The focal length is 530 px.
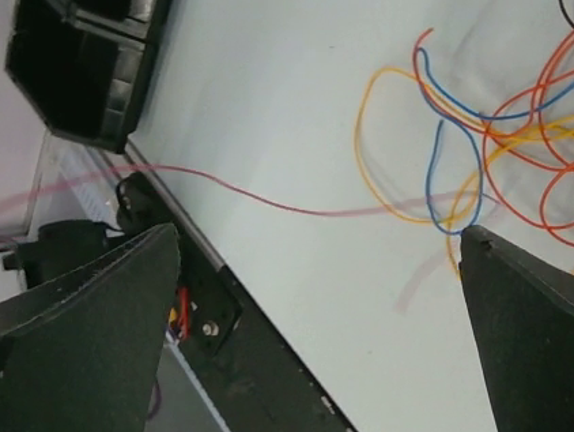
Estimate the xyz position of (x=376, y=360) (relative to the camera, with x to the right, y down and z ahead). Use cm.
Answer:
(6.2, 10.0, 37.5)

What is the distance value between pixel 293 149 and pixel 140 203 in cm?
21.2

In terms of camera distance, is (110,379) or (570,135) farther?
(570,135)

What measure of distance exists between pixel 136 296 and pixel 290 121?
11.88 inches

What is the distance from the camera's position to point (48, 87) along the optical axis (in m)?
0.578

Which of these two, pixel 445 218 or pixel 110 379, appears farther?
pixel 445 218

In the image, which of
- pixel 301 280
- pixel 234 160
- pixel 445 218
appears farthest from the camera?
pixel 234 160

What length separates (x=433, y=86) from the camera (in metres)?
0.317

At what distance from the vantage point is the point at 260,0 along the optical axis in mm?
413

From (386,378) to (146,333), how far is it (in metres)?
0.277

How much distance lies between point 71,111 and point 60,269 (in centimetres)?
20.6

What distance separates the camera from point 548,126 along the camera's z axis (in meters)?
0.270

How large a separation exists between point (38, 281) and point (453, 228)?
0.996 feet

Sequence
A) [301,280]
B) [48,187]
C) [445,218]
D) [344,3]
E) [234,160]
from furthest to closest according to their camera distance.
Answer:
[48,187] → [234,160] → [301,280] → [344,3] → [445,218]

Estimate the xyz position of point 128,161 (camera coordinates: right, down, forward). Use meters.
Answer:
(-0.169, -0.059, 0.578)

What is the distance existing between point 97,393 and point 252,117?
35.3 centimetres

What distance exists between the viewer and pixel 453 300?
32.7 cm

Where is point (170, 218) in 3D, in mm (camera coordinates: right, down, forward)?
(-111, 2, 522)

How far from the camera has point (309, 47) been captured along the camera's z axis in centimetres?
38.3

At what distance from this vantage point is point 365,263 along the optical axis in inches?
14.63

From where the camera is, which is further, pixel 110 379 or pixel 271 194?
pixel 271 194

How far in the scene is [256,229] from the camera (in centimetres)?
44.8

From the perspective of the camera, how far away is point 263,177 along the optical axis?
0.435 m
